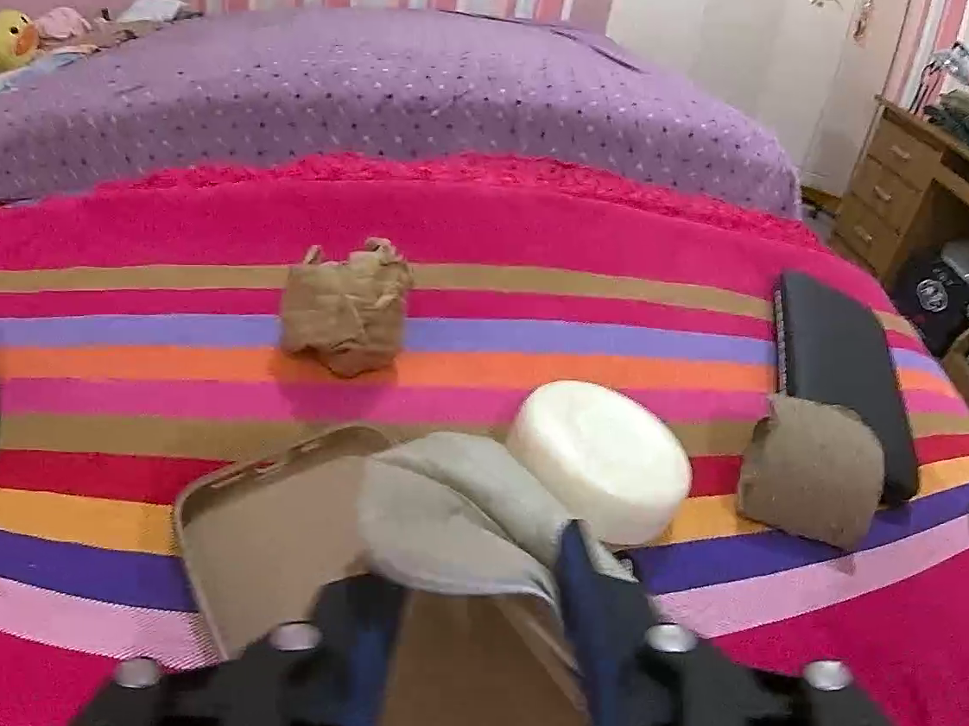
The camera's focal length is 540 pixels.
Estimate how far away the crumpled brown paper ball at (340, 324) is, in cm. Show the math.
True size ≈ 4.3 cm
Endpoints: (332, 374), (354, 251)
Size in the image = √((354 - 332)² + (374 - 251)²) = 125 px
Depth = focal length × true size / size in the image = 540 × 4.3 / 125 = 18.6 cm
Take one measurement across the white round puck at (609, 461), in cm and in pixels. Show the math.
True size ≈ 5.6 cm
Endpoints: (532, 392), (673, 519)
Size in the image = √((673 - 532)² + (519 - 392)²) = 190 px
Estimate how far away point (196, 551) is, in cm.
13.3
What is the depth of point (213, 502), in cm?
14.4
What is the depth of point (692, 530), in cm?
16.4
